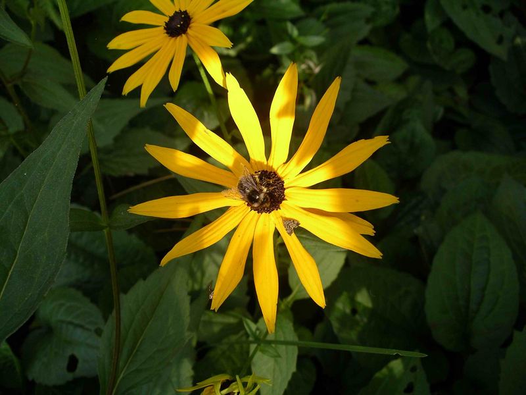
From the camera, how far is the flower disc florets seen at (262, 191)?
[A] 22.0 cm
[B] 10.7 cm

[A]

How far is the flower disc florets seen at (262, 191) from the yellow petal seen at (265, 269)?
[A] 4.5 cm
[B] 8.6 cm
[C] 2.3 cm

[C]

What's the camera depth reading for the surface at (167, 207)?
[A] 21.1 cm
[B] 10.8 cm

[A]

Of the yellow petal seen at (265, 269) and the green leaf seen at (471, 287), which has the smaller depth?
[A] the yellow petal
[B] the green leaf

[A]

